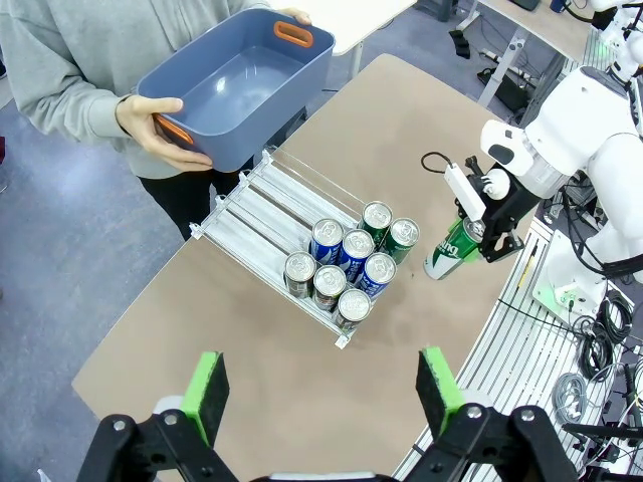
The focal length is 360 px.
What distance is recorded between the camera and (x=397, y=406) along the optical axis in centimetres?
61.6

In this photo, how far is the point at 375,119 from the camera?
861 millimetres

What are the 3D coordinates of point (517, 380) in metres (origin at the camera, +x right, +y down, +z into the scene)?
(0.487, 0.342, 0.770)

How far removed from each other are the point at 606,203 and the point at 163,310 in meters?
0.759

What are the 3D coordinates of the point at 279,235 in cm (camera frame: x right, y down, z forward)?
(-8.7, -1.6, 72.3)

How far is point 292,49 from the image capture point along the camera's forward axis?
0.593 meters

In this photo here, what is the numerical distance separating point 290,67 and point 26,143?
7.731 ft

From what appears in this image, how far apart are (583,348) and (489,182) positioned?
74.2 centimetres

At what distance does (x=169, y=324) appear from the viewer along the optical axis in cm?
64.2

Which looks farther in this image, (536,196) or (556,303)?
(556,303)

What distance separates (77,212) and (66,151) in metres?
0.506

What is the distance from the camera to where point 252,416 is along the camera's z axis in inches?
23.28

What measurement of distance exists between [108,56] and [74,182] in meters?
1.676

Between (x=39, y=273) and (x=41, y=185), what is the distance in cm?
58.8

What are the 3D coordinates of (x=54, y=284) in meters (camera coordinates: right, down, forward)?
(-1.378, 0.212, 1.489)

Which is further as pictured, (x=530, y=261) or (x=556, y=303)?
(x=530, y=261)

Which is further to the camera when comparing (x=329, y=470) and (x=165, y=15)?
(x=329, y=470)

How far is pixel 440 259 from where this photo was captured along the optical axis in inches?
22.92

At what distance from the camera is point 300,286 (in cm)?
59.3

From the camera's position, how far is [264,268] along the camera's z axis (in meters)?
0.694

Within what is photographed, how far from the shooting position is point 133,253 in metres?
1.599

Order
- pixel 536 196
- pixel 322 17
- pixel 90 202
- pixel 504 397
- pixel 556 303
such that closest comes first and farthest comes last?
pixel 536 196 < pixel 504 397 < pixel 556 303 < pixel 322 17 < pixel 90 202

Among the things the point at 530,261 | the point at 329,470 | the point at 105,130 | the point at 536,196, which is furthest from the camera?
the point at 530,261
